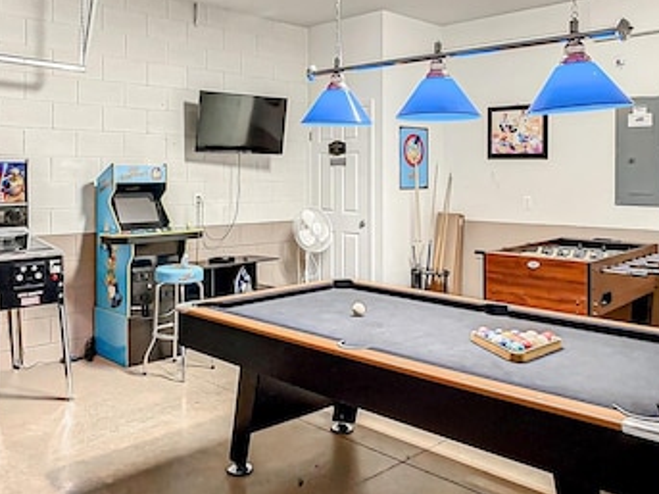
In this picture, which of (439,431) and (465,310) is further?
(465,310)

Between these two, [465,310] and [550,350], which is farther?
[465,310]

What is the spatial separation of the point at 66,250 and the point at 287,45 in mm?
3019

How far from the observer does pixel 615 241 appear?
567 cm

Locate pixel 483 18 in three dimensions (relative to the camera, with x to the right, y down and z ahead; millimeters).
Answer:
(1507, -2259, 6446)

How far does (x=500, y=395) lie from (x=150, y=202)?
3959 millimetres

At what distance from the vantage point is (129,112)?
536 cm

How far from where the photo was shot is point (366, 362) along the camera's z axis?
2370mm

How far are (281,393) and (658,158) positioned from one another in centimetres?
390

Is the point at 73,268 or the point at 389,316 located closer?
the point at 389,316

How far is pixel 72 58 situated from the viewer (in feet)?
16.3

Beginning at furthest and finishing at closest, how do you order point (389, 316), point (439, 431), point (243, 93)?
point (243, 93) → point (389, 316) → point (439, 431)

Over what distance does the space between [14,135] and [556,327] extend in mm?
3906

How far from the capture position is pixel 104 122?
5198 millimetres

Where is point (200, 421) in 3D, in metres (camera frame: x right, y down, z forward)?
(-0.77, 1.03, 3.99)

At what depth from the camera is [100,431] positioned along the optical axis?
3805 mm

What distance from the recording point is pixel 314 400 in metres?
3.59

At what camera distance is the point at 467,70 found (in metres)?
6.65

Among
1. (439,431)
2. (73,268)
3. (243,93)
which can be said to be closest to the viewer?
(439,431)

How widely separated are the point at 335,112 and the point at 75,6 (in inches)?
110

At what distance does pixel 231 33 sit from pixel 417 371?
15.2ft

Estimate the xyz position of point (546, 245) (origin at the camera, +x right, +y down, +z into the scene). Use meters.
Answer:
(1.81, -0.03, 5.72)

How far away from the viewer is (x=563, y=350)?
2.58m
